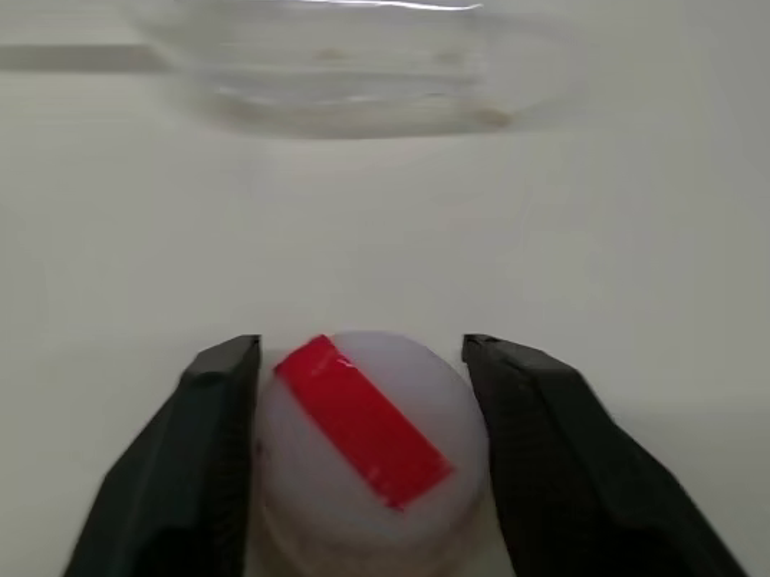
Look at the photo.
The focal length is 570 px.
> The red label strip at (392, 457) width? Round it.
0.01 metres
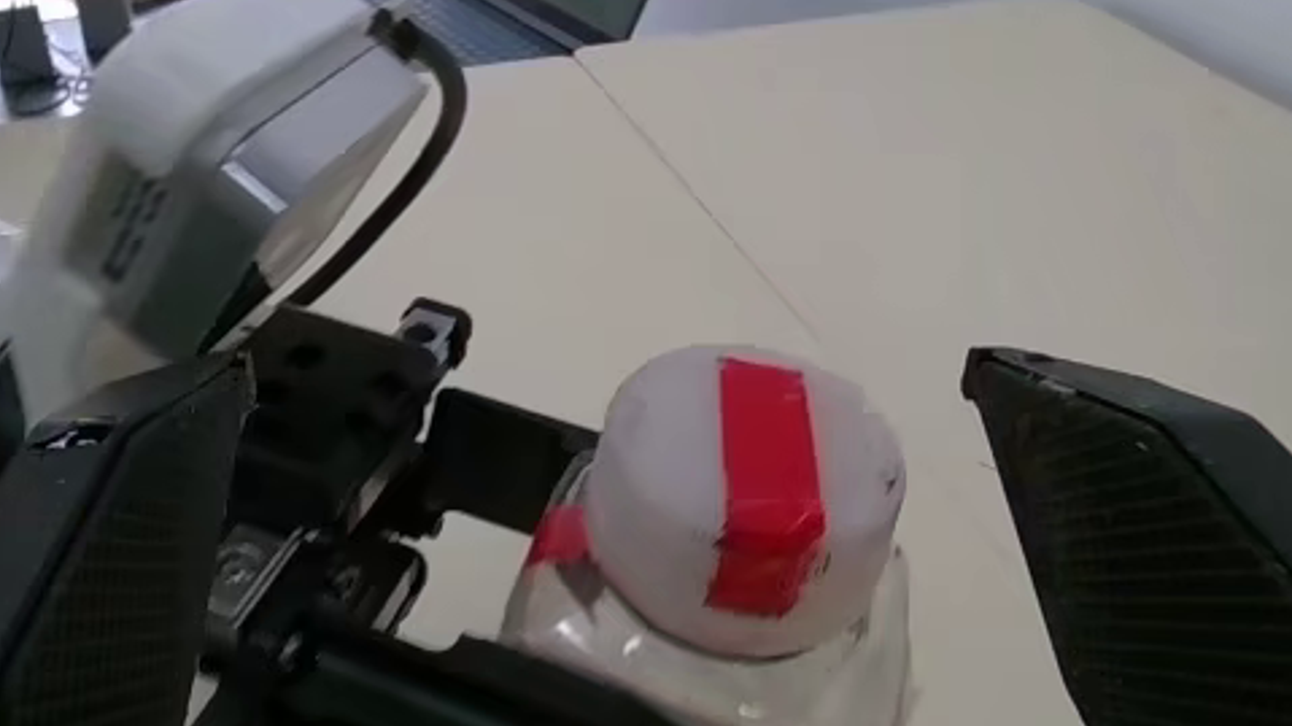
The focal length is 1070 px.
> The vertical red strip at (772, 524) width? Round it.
0.01 metres
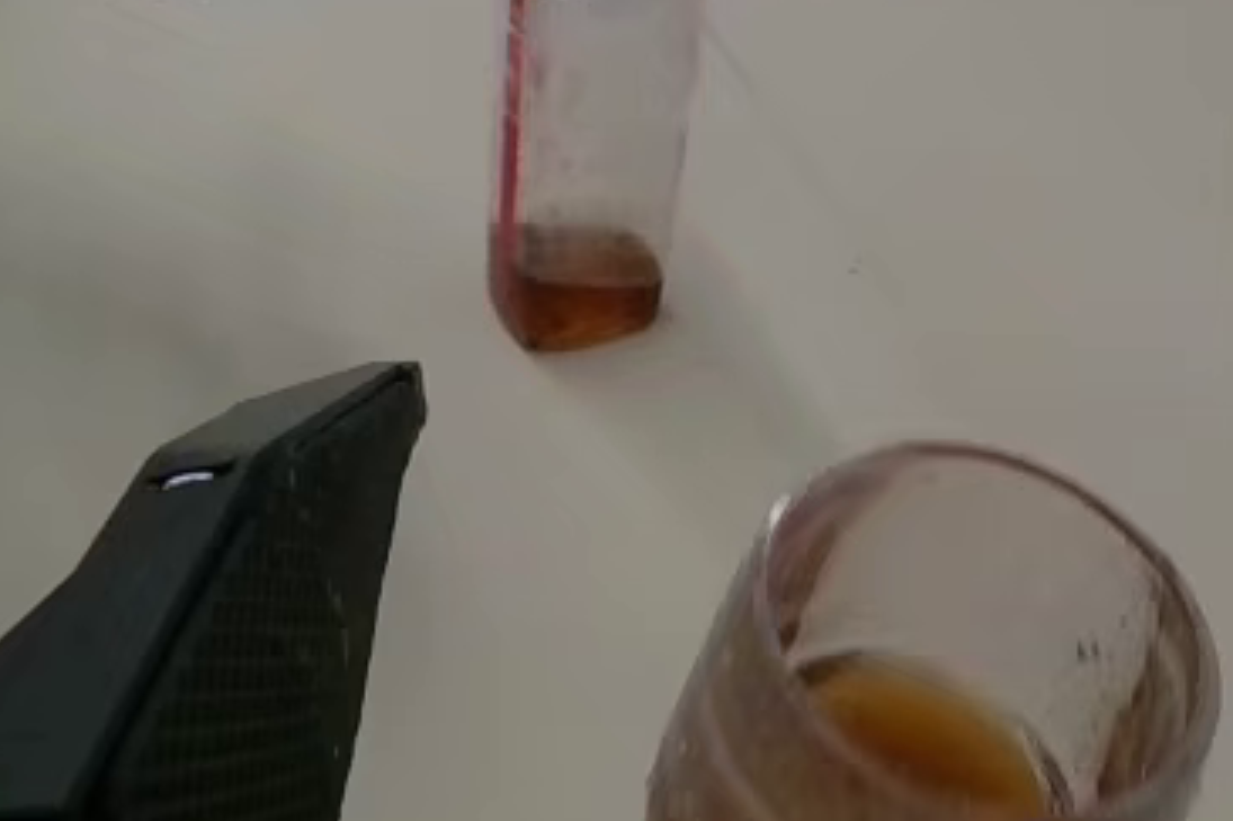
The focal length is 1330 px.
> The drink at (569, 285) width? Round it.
0.06 metres
